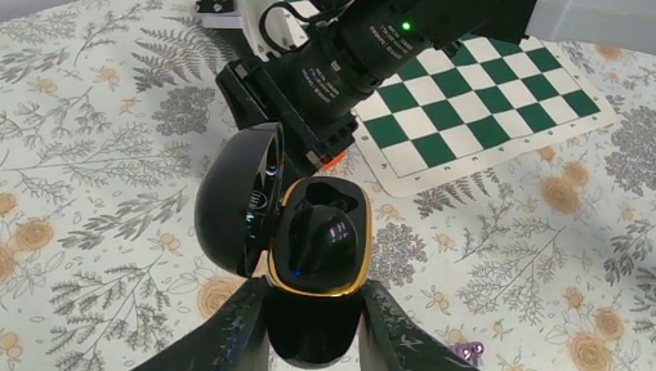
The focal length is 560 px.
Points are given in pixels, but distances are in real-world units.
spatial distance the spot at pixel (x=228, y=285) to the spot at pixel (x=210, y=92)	21.0 centimeters
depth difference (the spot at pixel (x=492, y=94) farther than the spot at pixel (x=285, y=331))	52.3 centimeters
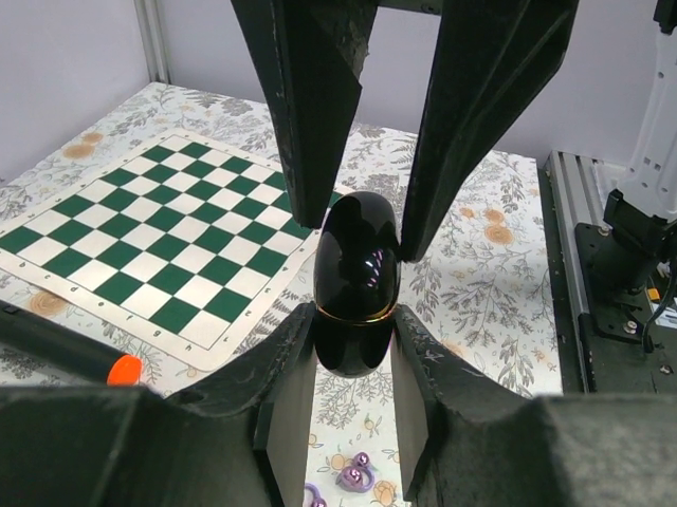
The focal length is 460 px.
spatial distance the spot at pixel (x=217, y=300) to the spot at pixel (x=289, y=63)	40.2 centimeters
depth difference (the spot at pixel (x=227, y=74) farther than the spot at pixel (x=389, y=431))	45.0 centimeters
